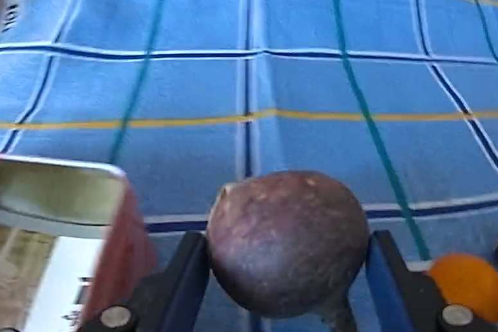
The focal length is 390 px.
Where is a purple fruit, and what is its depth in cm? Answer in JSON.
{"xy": [289, 236], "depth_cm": 10.0}
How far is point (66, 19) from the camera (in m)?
0.28
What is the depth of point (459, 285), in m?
0.13
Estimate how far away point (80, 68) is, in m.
0.27
